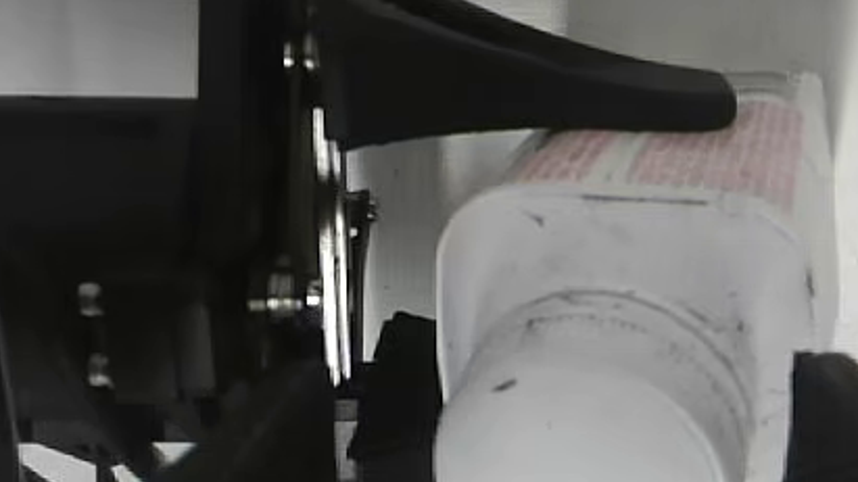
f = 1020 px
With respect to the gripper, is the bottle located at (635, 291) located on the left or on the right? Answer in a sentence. In this image, the bottle located at (635, 291) sits on the gripper's right.
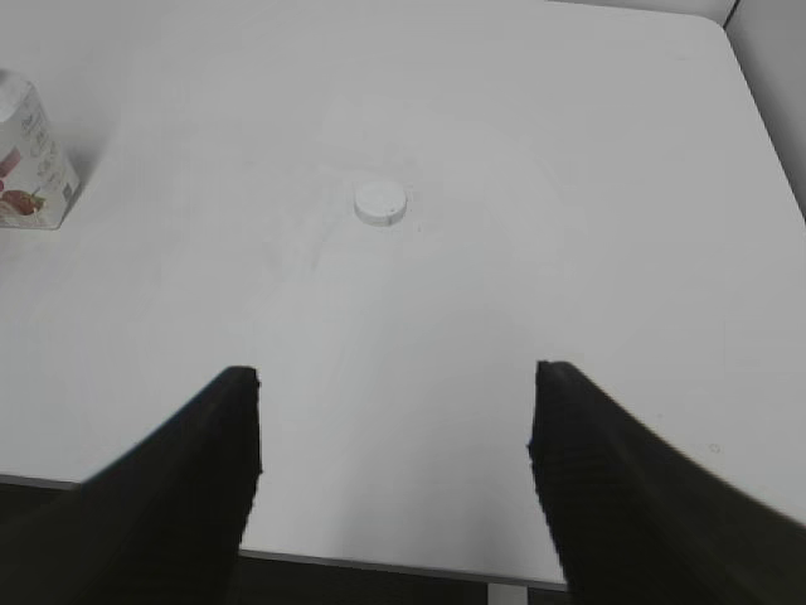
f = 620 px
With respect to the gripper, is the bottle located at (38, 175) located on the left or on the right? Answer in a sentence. In this image, the bottle located at (38, 175) sits on the gripper's left.
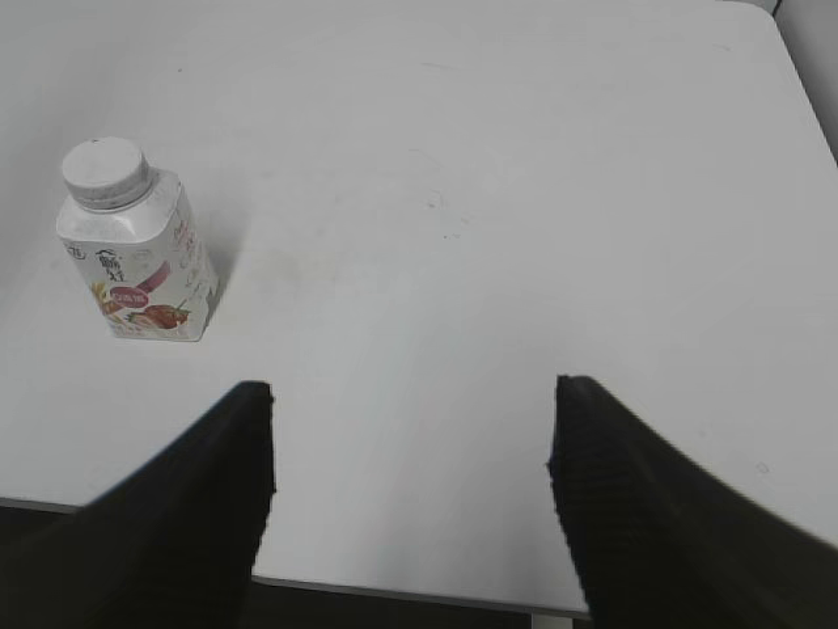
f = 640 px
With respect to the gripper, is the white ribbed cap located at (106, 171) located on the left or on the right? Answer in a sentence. In this image, the white ribbed cap located at (106, 171) sits on the gripper's left.
